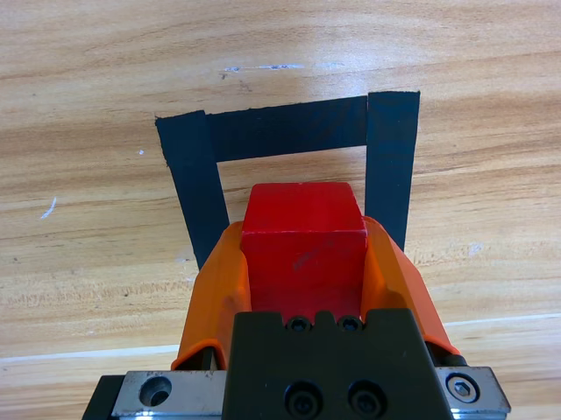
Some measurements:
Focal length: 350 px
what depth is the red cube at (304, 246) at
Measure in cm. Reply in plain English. It's 11.3 cm away.
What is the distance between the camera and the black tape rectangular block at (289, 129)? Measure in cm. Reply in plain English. The depth is 13.8 cm.
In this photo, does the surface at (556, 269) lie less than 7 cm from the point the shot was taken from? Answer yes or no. No
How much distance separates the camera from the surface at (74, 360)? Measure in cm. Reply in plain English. The depth is 20.7 cm.
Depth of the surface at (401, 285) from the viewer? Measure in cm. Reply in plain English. Depth: 9.9 cm.
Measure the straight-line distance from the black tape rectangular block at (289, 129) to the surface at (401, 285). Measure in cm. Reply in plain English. Approximately 7.4 cm.
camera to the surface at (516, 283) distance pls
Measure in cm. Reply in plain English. About 18.1 cm.
